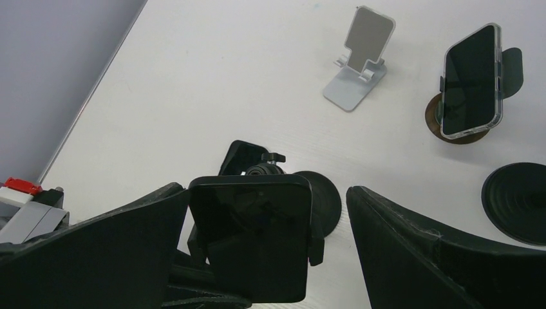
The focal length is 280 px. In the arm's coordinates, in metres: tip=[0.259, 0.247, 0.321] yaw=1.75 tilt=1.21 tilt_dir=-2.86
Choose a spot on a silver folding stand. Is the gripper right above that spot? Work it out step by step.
Silver folding stand: at (362, 72)
Going straight down, the gripper lands at: (268, 189)
Error right in the picture ≈ 0.088 m
Error up in the picture ≈ 0.241 m
Picture right, in the arm's axes = (cos(yaw), sin(yaw)) = (cos(1.75), sin(1.75)) = (-0.178, 0.984)
Picture up, in the arm's axes = (-sin(yaw), cos(yaw)) = (-0.984, -0.178)
Move = error right * picture right + error up * picture up = 0.088 * (-0.178, 0.984) + 0.241 * (-0.984, -0.178) = (-0.253, 0.044) m
Target = tip + move = (0.259, 0.247) + (-0.253, 0.044) = (0.006, 0.291) m
Distance to move = sqrt((-0.253)^2 + 0.044^2) = 0.257 m
Lined up (within 0.02 m)? 0.257 >= 0.02, so no
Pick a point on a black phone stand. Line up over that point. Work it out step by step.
Black phone stand: at (512, 62)
Going straight down, the gripper lands at: (268, 189)
Error right in the picture ≈ 0.251 m
Error up in the picture ≈ 0.181 m
Picture right, in the arm's axes = (cos(yaw), sin(yaw)) = (cos(1.75), sin(1.75)) = (-0.178, 0.984)
Picture up, in the arm's axes = (-sin(yaw), cos(yaw)) = (-0.984, -0.178)
Move = error right * picture right + error up * picture up = 0.251 * (-0.178, 0.984) + 0.181 * (-0.984, -0.178) = (-0.223, 0.215) m
Target = tip + move = (0.259, 0.247) + (-0.223, 0.215) = (0.036, 0.462) m
Distance to move = sqrt((-0.223)^2 + 0.215^2) = 0.310 m
Lined up already (within 0.02 m)? 0.310 >= 0.02, so no
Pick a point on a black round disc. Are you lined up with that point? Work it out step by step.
Black round disc: at (514, 186)
Going straight down, the gripper lands at: (268, 189)
Error right in the picture ≈ 0.277 m
Error up in the picture ≈ 0.053 m
Picture right, in the arm's axes = (cos(yaw), sin(yaw)) = (cos(1.75), sin(1.75)) = (-0.178, 0.984)
Picture up, in the arm's axes = (-sin(yaw), cos(yaw)) = (-0.984, -0.178)
Move = error right * picture right + error up * picture up = 0.277 * (-0.178, 0.984) + 0.053 * (-0.984, -0.178) = (-0.101, 0.263) m
Target = tip + move = (0.259, 0.247) + (-0.101, 0.263) = (0.158, 0.510) m
Distance to move = sqrt((-0.101)^2 + 0.263^2) = 0.282 m
Lined up (within 0.02 m)? 0.282 >= 0.02, so no
